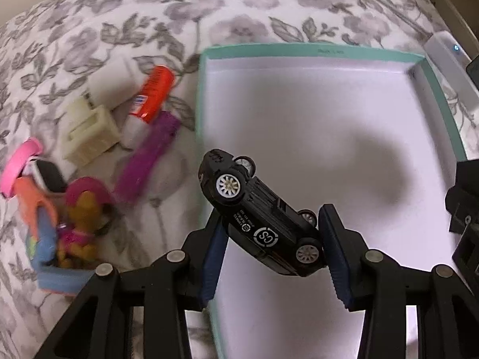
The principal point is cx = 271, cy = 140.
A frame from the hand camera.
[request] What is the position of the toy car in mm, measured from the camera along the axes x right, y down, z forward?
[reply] [-5, 26, 97]
